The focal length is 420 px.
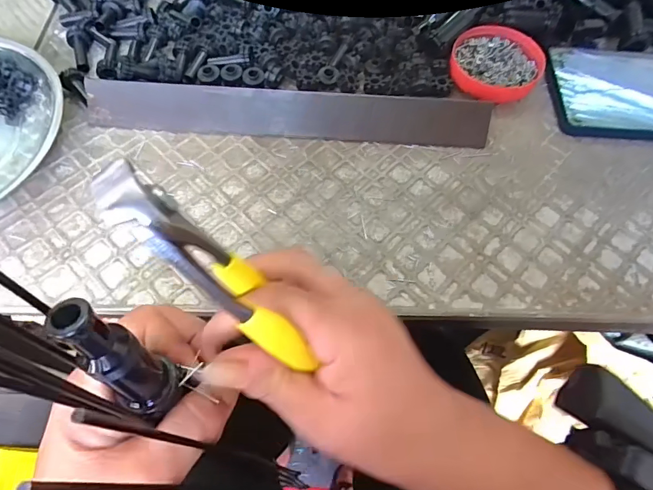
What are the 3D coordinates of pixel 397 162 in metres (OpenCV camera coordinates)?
(0.057, -0.066, 0.338)

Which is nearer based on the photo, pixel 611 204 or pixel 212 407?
pixel 212 407

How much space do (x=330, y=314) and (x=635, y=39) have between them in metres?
0.417

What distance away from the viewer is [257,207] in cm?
31.4

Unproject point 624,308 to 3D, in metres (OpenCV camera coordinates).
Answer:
(0.204, 0.043, 0.290)

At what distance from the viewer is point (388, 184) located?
0.328 meters

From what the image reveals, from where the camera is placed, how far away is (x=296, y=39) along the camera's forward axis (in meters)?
0.386

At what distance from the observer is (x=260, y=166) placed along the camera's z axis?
332 millimetres

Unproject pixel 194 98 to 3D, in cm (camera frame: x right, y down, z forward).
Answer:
(-10.7, -11.9, 34.2)

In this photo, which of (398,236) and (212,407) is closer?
(212,407)

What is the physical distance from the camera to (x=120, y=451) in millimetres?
163

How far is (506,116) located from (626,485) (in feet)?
0.933

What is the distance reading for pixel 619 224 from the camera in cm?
32.2

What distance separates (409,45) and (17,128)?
0.335 m

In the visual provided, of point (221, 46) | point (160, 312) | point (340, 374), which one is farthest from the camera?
point (221, 46)

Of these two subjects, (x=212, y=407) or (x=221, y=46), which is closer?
(x=212, y=407)

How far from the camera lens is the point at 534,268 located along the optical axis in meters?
0.299

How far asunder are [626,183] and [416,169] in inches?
6.78

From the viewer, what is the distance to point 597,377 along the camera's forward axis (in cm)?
21.7

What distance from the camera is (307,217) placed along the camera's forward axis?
31.2cm

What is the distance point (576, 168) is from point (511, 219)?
0.269ft

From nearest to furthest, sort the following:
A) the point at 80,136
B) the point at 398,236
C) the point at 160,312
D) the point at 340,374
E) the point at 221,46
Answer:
the point at 340,374 → the point at 160,312 → the point at 398,236 → the point at 80,136 → the point at 221,46

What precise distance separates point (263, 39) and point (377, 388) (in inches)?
13.13
